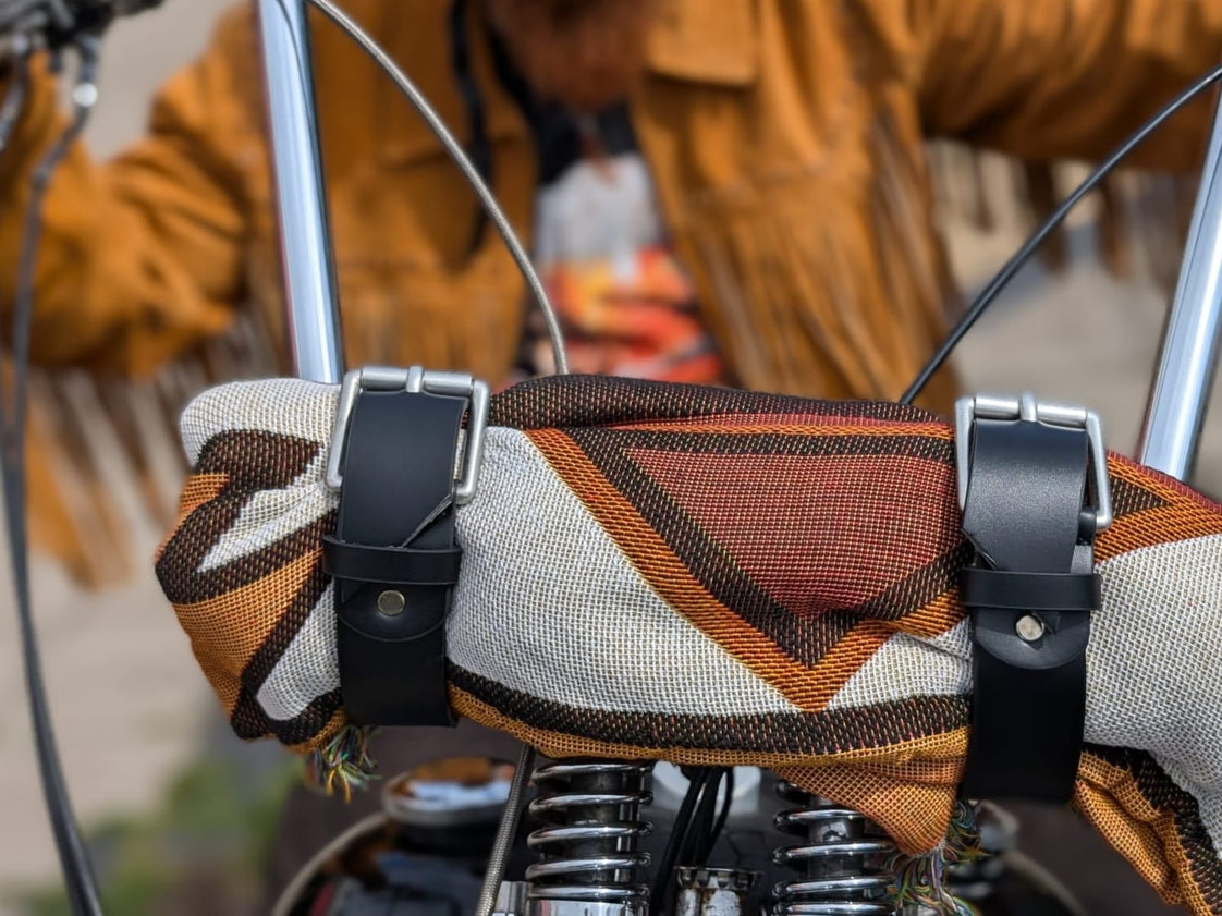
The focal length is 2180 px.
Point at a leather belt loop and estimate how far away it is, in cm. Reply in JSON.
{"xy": [1029, 589], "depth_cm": 78.3}
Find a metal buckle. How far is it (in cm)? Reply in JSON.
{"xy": [414, 387], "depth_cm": 83.1}
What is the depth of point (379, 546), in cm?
80.7
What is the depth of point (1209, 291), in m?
0.98
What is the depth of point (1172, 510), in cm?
81.1
